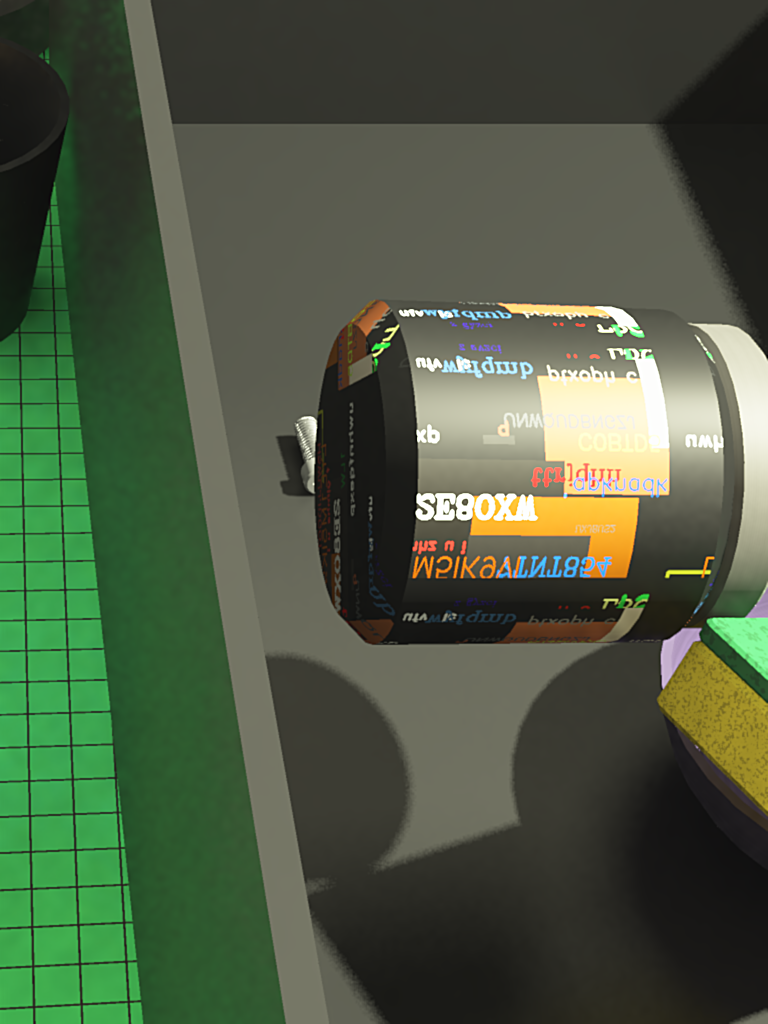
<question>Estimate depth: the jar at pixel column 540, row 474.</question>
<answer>about 47.6 centimeters</answer>
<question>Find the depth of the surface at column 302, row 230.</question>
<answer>about 78.6 centimeters</answer>
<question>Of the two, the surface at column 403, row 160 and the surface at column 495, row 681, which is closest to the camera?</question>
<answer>the surface at column 495, row 681</answer>
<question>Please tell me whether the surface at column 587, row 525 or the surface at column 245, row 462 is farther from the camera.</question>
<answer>the surface at column 245, row 462</answer>
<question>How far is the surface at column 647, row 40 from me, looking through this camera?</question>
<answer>about 83.5 centimeters</answer>
